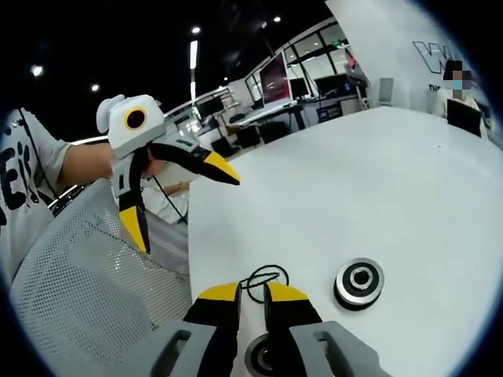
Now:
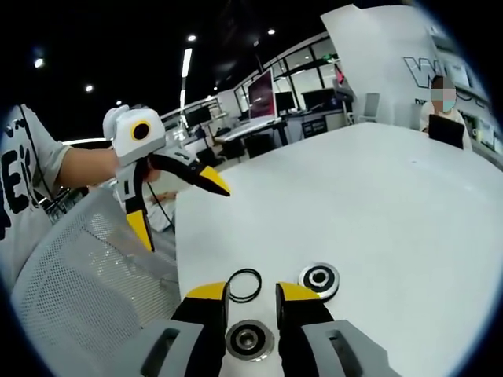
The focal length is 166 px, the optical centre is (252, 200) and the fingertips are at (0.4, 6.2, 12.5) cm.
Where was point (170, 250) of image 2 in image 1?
[182, 244]
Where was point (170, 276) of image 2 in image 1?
[185, 268]
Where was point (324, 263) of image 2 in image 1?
[365, 259]
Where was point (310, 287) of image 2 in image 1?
[351, 289]
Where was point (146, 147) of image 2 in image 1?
[143, 136]
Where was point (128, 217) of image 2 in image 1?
[121, 214]
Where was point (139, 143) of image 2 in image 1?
[135, 132]
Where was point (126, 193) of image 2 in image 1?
[120, 188]
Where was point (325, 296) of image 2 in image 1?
[367, 301]
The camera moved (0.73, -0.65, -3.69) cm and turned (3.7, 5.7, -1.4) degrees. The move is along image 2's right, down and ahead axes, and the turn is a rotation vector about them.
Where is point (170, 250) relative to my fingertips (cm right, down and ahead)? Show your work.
Match in image 1: (182, 244)
Lens distortion: too large to triangulate
Depth ≈ 28.5 cm
Right of the camera ≈ -16.0 cm
Down from the camera ≈ 9.7 cm
Offset = (right, down, depth) − fingertips = (-16.0, 9.7, 28.5) − (0.4, 6.2, 12.5) = (-16.4, 3.5, 16.0) cm
Would the fingertips close on that exact spot? no
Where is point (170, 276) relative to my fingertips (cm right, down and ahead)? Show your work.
Match in image 1: (185, 268)
Lens distortion: too large to triangulate
Depth ≈ 24.3 cm
Right of the camera ≈ -14.3 cm
Down from the camera ≈ 13.1 cm
Offset = (right, down, depth) − fingertips = (-14.3, 13.1, 24.3) − (0.4, 6.2, 12.5) = (-14.7, 6.9, 11.8) cm
Would the fingertips close on that exact spot? no
